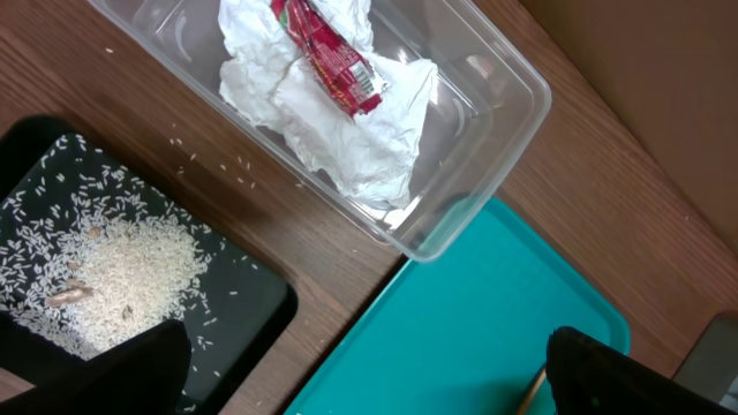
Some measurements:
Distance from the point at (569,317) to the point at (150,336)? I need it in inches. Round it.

19 in

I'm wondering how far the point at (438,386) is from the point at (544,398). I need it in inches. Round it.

6 in

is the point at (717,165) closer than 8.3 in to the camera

no

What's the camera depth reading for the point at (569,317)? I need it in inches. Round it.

18 in

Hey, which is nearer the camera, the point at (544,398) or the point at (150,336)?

the point at (150,336)

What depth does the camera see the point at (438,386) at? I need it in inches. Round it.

17 in

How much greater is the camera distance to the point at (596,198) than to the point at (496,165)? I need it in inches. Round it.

5 in

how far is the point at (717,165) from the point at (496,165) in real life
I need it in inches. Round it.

11 in

